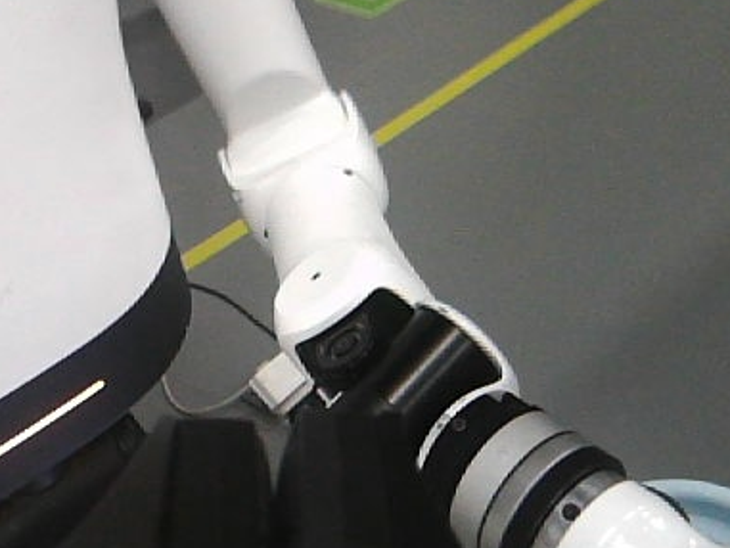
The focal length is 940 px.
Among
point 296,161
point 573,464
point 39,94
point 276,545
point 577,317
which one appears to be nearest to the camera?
point 276,545

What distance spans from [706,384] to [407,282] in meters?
1.25

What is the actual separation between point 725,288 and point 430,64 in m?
1.13

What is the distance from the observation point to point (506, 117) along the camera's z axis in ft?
7.47

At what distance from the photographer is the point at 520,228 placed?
194.1 cm

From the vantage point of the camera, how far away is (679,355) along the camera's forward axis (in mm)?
1614

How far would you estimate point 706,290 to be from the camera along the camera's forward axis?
1722 millimetres

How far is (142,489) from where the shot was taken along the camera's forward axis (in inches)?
4.00

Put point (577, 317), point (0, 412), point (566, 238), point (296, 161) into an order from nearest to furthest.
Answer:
point (0, 412), point (296, 161), point (577, 317), point (566, 238)

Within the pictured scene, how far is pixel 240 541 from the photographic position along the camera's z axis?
95mm

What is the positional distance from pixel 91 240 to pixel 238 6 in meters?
0.18

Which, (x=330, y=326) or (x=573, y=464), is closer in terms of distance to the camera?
(x=573, y=464)

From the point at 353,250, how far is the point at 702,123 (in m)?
1.86

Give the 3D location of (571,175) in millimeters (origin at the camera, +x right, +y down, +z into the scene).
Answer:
(437, -211, 2057)

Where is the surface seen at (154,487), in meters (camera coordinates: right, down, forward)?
(-0.023, 0.023, 0.102)

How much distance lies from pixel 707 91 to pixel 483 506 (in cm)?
207.9

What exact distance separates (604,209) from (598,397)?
0.51 meters

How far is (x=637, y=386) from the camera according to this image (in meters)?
1.58

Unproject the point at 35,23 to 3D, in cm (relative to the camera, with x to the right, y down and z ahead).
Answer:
(-14.7, -11.2, 40.8)

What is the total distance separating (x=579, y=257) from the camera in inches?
72.59

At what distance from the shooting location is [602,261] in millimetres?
1823

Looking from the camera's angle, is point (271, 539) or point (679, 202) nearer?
point (271, 539)

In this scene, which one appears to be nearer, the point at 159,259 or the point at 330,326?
the point at 330,326
